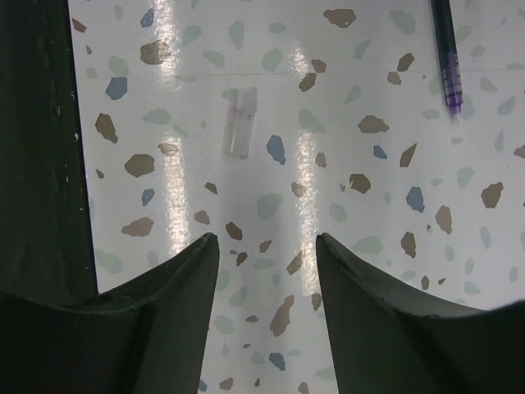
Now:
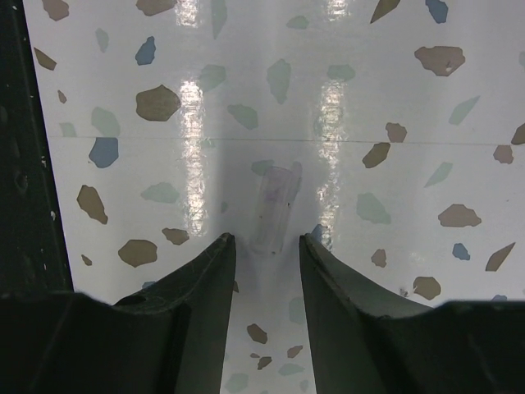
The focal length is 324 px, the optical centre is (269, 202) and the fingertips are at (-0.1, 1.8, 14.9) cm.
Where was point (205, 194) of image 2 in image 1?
[190, 115]
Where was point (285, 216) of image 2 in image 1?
[248, 129]
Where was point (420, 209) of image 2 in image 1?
[344, 120]
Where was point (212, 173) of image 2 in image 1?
[194, 100]
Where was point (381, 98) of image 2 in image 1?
[306, 43]
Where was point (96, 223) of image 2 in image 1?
[108, 143]
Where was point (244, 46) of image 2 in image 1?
[212, 13]
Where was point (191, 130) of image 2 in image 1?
[179, 70]
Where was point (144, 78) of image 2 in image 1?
[146, 35]
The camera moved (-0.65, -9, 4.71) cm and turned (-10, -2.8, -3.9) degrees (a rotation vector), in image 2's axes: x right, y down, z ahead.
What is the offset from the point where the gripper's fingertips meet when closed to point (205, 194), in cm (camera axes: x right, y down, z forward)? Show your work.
Match in image 1: (190, 115)
Lens distortion: small
With the camera's turn undone = (190, 115) rotated by (10, 2.8, 3.9) degrees = (210, 47)
Shift in y = 47 - 194 = -147 px
Pixels from centre = 47 - 202 = -155 px
Depth = (focal length · move down - pixels from centre · move ahead) / shift = (324 · (-9) - (-155) · 4.71) / (-147) = (-2916 - (-730.05)) / (-147) = -2185.95 / (-147) = 14.9 cm
Right of the camera = (x - centre x) · depth / focal length = (205 - 269) · 14.9 / 324 = -2.9 cm
Down from the camera = (y - centre y) · depth / focal length = (194 - 202) · 14.9 / 324 = -0.4 cm
Offset = (right, down, depth) - fingertips = (-2.9, -0.4, 14.9) - (-0.1, 1.8, 14.9) = (-2.8, -2.2, 0.0) cm
Is that point where the fingertips would close? no
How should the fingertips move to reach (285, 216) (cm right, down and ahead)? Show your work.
Match in image 1: (248, 129)
Lens distortion: small
With the camera's turn undone = (248, 129) rotated by (10, 2.8, 3.9) degrees = (270, 66)
Shift in y = 66 - 216 = -150 px
Pixels from centre = 66 - 202 = -136 px
Depth = (focal length · move down - pixels from centre · move ahead) / shift = (324 · (-9) - (-136) · 4.71) / (-150) = (-2916 - (-640.56)) / (-150) = -2275.44 / (-150) = 15.2 cm
Right of the camera = (x - centre x) · depth / focal length = (285 - 269) · 15.2 / 324 = 0.8 cm
Down from the camera = (y - centre y) · depth / focal length = (216 - 202) · 15.2 / 324 = 0.7 cm
Offset = (right, down, depth) - fingertips = (0.8, 0.7, 15.2) - (-0.1, 1.8, 14.9) = (0.9, -1.1, 0.3) cm
Is that point where the fingertips would close? maybe
